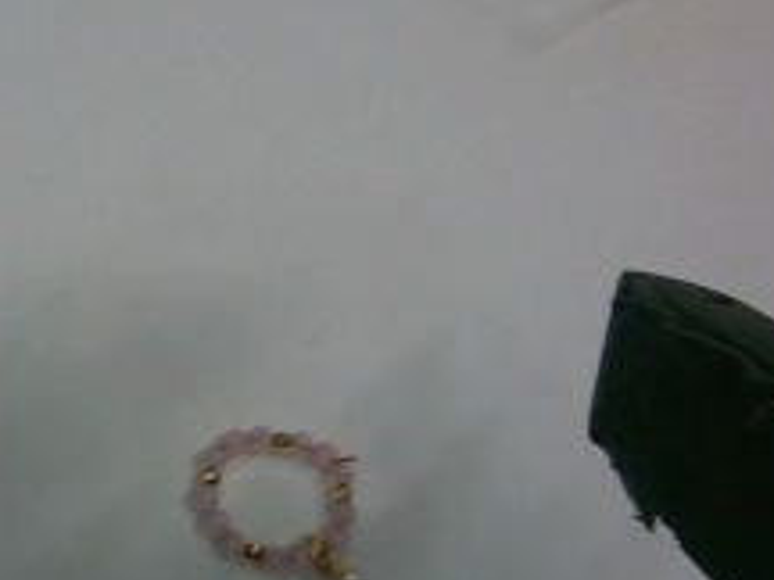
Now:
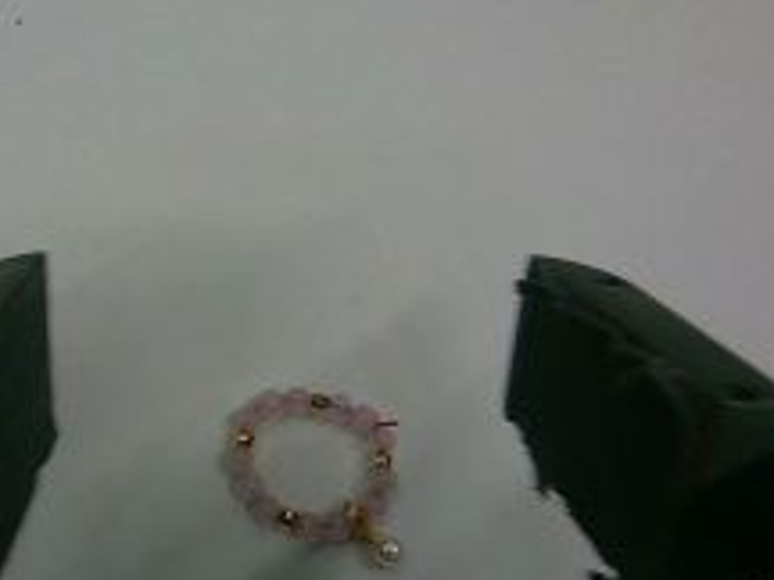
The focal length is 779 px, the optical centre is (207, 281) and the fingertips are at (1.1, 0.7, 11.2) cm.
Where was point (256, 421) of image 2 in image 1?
[222, 460]
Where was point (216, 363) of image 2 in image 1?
[181, 405]
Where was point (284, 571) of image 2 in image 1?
out of view
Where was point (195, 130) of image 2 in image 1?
[154, 184]
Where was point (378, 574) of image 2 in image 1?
out of view
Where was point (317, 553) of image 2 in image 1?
out of view
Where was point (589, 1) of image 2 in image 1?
[528, 60]
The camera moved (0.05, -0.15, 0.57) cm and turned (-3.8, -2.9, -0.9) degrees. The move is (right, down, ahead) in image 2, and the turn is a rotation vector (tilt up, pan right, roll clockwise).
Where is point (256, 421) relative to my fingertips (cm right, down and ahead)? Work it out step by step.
Same point in image 1: (222, 460)
Lens distortion: small
Corrected for the turn = (222, 460) rotated by (3.8, 2.9, 0.9) degrees = (259, 407)
Parallax in y = 407 - 421 = -14 px
Pixels from centre = 407 - 281 = 126 px
Depth = (focal length * move down - pixels from centre * move ahead) / parallax = (779 * (-0.15) - 126 * 0.57) / (-14) = (-116.85 - 71.82) / (-14) = -188.67 / (-14) = 13.5 cm
Right of the camera = (x - centre x) * depth / focal length = (256 - 207) * 13.5 / 779 = 0.8 cm
Down from the camera = (y - centre y) * depth / focal length = (421 - 281) * 13.5 / 779 = 2.4 cm
From the fingertips = (right, down, depth) - fingertips = (0.8, 2.4, 13.5) - (1.1, 0.7, 11.2) = (-0.3, 1.7, 2.3) cm
Is that point where the fingertips would close? no
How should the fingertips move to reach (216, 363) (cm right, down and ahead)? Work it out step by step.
Same point in image 1: (181, 405)
Lens distortion: small
Corrected for the turn = (181, 405) rotated by (3.8, 2.9, 0.9) degrees = (219, 352)
Parallax in y = 352 - 363 = -11 px
Pixels from centre = 352 - 281 = 71 px
Depth = (focal length * move down - pixels from centre * move ahead) / parallax = (779 * (-0.15) - 71 * 0.57) / (-11) = (-116.85 - 40.47) / (-11) = -157.32 / (-11) = 14.3 cm
Right of the camera = (x - centre x) * depth / focal length = (216 - 207) * 14.3 / 779 = 0.2 cm
Down from the camera = (y - centre y) * depth / focal length = (363 - 281) * 14.3 / 779 = 1.5 cm
From the fingertips = (right, down, depth) - fingertips = (0.2, 1.5, 14.3) - (1.1, 0.7, 11.2) = (-0.9, 0.8, 3.1) cm
Is that point where the fingertips would close? no
